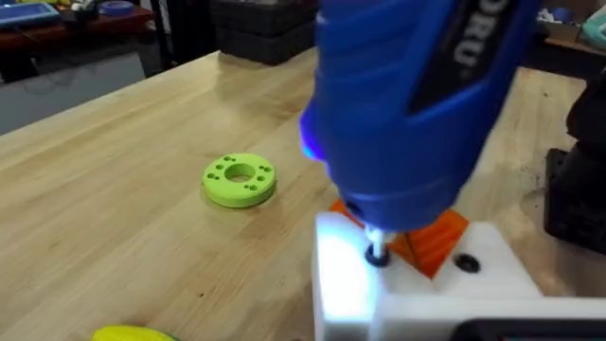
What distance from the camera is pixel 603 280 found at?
0.355m

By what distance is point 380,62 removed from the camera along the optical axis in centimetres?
9.5

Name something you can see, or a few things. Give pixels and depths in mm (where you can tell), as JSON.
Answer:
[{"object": "yellow-green vegetable", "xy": [133, 333]}, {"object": "holder", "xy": [350, 283]}, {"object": "lime-green disc", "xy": [240, 178], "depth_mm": 448}]

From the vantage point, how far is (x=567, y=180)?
1.393 feet

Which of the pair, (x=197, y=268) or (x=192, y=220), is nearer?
(x=197, y=268)

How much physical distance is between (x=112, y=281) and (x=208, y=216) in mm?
115

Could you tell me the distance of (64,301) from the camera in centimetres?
30.7

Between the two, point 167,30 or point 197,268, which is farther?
point 167,30

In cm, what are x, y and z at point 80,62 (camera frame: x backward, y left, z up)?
(-139.8, 89.0, 45.0)

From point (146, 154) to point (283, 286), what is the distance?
0.288m

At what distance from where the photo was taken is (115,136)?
51.9cm

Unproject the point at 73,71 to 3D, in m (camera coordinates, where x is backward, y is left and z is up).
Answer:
(-1.388, 0.914, 0.413)

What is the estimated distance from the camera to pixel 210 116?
22.90 inches

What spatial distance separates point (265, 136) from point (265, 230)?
7.73 inches

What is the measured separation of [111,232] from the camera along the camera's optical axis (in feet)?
1.220

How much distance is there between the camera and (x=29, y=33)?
1197 millimetres

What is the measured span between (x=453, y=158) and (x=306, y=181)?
35.0 cm

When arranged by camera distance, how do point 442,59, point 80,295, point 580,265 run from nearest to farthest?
point 442,59
point 80,295
point 580,265
